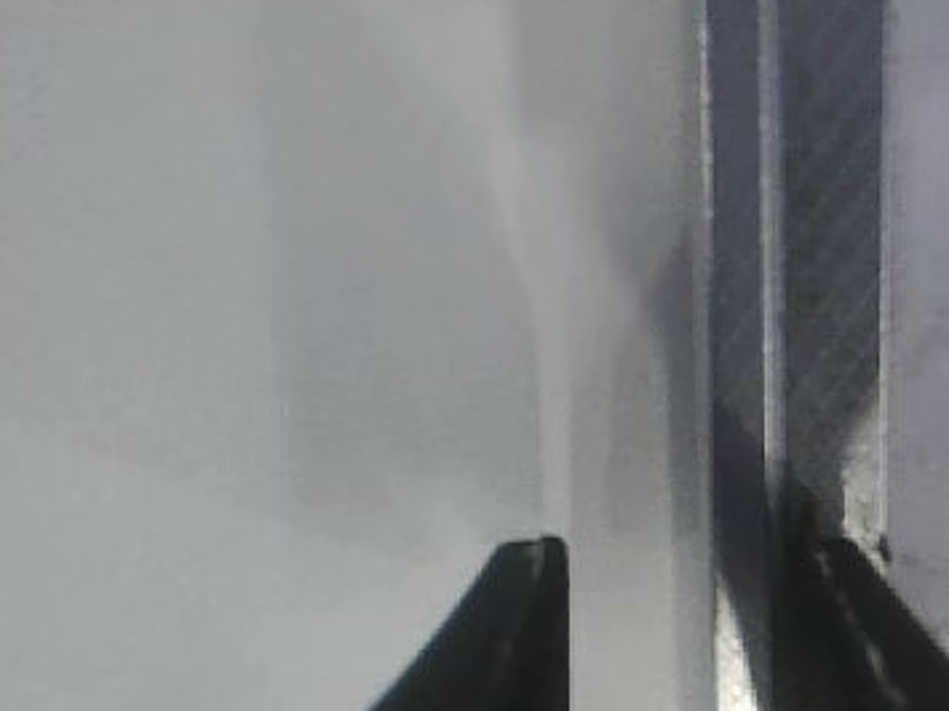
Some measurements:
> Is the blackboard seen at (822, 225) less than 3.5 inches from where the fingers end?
Yes
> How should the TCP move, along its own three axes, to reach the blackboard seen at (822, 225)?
Right by 0.5 inches, up by 1.6 inches and forward by 0.2 inches
